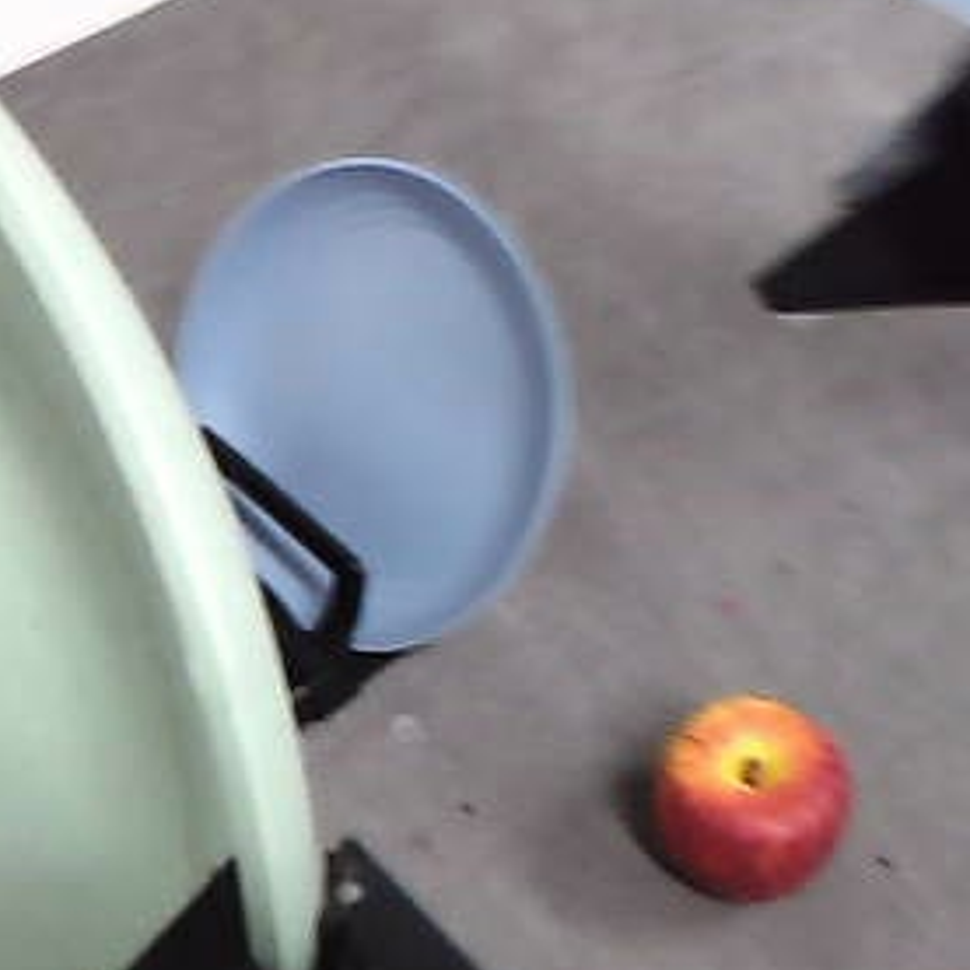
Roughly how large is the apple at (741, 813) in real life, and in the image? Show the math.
Real span ≈ 7.5 cm
Edges: (705, 887), (794, 708)
Span in the image = √((794 − 705)² + (887 − 708)²) = 200 px
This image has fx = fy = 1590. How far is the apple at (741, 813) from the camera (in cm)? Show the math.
Distance = focal length × real span / span in the image = 1590 × 7.5 / 200 = 59.6 cm
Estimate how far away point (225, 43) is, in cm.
96.0
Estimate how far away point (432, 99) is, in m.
0.930
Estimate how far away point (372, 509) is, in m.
0.663
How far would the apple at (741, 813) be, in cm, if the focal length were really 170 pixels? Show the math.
Distance = focal length × real span / span in the image = 170 × 7.5 / 200 = 6.4 cm
